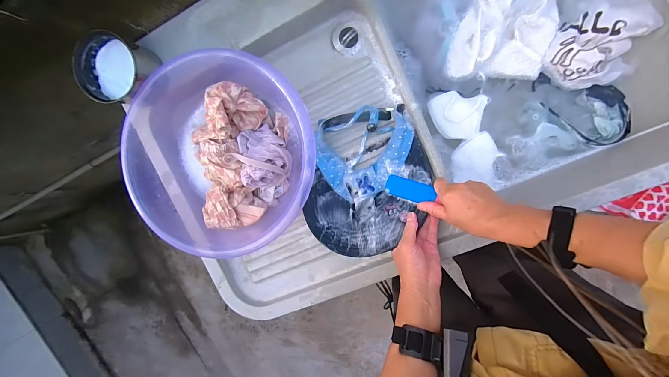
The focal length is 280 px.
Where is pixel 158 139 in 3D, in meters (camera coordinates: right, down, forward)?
(-0.324, -0.091, 0.524)

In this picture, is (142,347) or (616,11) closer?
(616,11)

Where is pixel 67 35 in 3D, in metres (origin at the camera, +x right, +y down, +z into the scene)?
(-0.401, -0.229, 0.425)

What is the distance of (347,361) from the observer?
1357mm

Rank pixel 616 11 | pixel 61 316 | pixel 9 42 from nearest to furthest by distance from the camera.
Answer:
pixel 9 42 < pixel 616 11 < pixel 61 316

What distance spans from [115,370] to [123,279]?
0.51 metres

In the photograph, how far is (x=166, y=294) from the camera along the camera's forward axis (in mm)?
1465

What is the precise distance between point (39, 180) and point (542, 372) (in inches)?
53.66

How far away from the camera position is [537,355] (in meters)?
0.35

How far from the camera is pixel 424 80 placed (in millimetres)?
576

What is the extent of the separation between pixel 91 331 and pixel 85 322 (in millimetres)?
56

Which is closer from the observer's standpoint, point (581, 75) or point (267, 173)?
point (267, 173)

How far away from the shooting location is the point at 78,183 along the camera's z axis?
1108mm

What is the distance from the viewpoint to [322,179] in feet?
1.68

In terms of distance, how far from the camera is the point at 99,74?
1.547 feet

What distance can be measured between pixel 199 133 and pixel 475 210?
1.503 feet

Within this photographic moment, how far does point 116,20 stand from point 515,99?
714 millimetres

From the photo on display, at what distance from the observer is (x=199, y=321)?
4.746 feet

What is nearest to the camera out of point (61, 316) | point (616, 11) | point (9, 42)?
point (9, 42)

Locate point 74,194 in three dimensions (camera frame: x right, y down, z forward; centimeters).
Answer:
(-108.5, 2.6, 118.2)

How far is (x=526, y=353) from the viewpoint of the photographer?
0.36 meters

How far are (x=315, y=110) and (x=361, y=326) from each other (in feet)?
3.82
